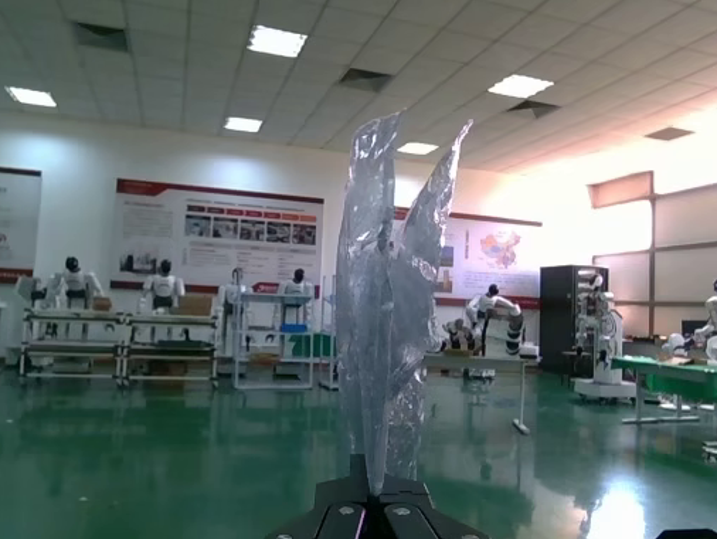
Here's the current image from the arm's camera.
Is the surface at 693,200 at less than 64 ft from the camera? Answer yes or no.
Yes
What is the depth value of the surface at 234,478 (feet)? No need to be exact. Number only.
11
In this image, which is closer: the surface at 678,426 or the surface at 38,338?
surface at 678,426
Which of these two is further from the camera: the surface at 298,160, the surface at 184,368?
surface at 298,160
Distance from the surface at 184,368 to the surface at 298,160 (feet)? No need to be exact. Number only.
12
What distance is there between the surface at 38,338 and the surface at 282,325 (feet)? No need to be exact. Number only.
10
